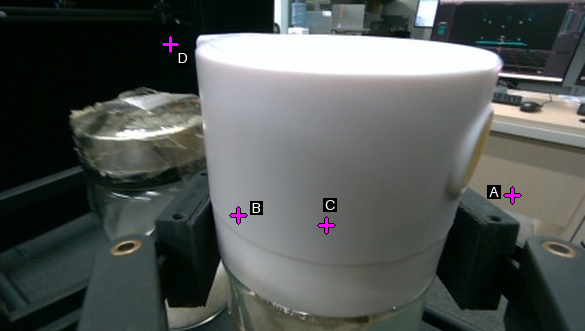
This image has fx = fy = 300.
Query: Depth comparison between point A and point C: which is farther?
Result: Point A, I'd say.
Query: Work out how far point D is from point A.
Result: Looks like 148.9 cm.
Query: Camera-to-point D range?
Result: About 95.1 cm.
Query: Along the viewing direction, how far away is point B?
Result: About 6.0 cm from the camera.
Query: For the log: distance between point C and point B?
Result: The distance is about 1.8 cm.
